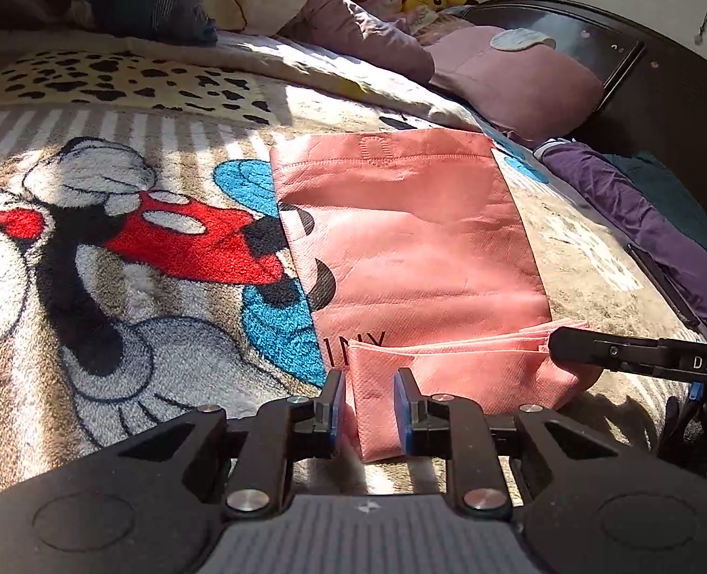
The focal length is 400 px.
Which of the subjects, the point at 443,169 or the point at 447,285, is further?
the point at 443,169

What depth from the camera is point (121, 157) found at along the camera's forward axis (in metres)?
0.206

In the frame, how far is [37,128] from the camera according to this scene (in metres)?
0.194

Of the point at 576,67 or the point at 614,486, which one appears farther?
the point at 576,67

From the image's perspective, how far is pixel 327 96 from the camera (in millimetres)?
485

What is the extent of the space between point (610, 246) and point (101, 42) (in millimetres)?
734

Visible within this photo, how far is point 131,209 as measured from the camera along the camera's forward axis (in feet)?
0.580

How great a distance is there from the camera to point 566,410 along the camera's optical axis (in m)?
0.197

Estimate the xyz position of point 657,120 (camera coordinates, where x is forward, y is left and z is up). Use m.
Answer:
(0.804, -0.833, 0.458)

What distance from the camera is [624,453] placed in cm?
6.2

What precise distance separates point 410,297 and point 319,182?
88 mm

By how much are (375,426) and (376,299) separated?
66mm

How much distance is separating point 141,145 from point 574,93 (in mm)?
997

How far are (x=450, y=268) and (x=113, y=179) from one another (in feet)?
0.640

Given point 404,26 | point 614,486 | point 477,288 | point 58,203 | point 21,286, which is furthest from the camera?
point 404,26

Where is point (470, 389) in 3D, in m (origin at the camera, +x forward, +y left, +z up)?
(0.169, -0.051, -0.045)

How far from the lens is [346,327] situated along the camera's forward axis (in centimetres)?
17.9

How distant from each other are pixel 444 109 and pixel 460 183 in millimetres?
432

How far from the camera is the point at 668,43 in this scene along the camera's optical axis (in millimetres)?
755

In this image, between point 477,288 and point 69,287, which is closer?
point 69,287

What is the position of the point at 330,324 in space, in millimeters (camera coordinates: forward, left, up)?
(178, 10, -16)

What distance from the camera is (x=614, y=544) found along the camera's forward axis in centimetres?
3.9

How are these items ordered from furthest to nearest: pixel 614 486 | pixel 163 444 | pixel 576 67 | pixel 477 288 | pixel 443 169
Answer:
pixel 576 67
pixel 443 169
pixel 477 288
pixel 163 444
pixel 614 486
